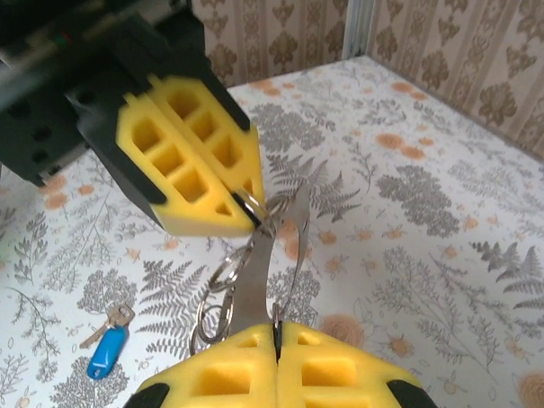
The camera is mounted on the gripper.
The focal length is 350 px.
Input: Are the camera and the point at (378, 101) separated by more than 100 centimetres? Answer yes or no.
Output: No.
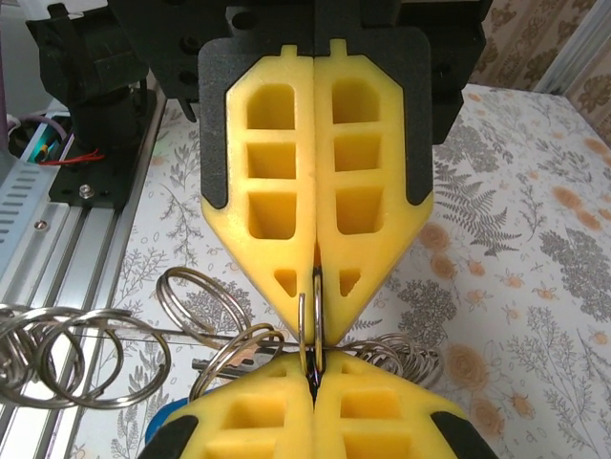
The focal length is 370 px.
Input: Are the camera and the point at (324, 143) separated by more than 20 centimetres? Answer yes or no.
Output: No.
